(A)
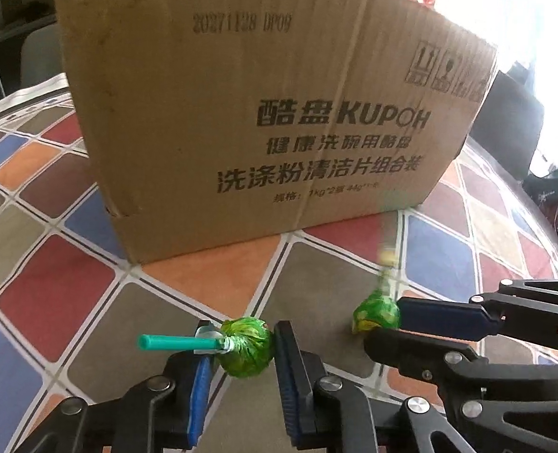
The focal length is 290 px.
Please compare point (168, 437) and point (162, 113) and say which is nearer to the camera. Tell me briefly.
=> Point (168, 437) is in front.
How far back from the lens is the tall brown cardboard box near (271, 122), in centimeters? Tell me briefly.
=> 11.3 cm from the camera.
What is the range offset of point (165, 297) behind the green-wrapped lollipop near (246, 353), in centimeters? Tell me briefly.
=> Around 4.1 cm deeper.
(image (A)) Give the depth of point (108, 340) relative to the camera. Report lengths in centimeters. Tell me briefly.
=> It's about 12.1 cm away.
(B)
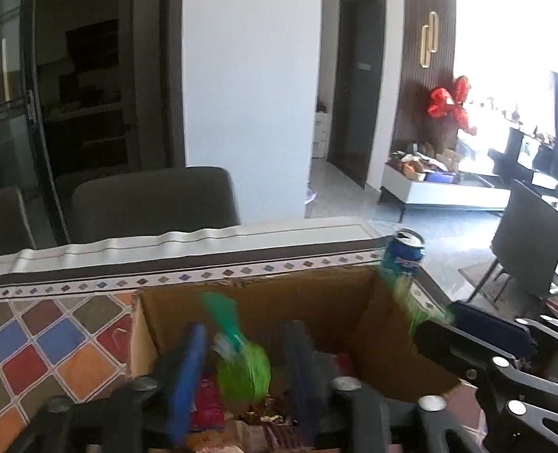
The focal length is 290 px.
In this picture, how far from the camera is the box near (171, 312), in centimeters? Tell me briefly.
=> The depth is 23.2 cm.
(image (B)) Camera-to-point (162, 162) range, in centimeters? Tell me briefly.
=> I'd estimate 134.5 cm.
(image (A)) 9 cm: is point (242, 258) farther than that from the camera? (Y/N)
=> Y
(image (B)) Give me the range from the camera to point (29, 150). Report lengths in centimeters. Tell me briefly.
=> About 100.1 cm.
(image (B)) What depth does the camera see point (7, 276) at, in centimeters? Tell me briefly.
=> It's roughly 38.8 cm from the lens.
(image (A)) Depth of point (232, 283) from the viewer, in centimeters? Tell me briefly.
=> Estimated at 15.6 cm.
